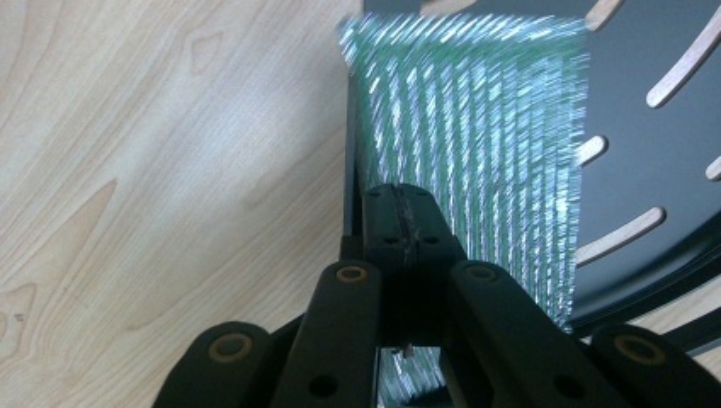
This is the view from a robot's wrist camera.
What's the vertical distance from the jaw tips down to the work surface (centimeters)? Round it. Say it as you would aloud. Five centimetres
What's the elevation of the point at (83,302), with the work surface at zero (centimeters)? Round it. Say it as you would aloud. Zero centimetres
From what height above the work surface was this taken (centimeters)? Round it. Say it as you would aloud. Sixteen centimetres
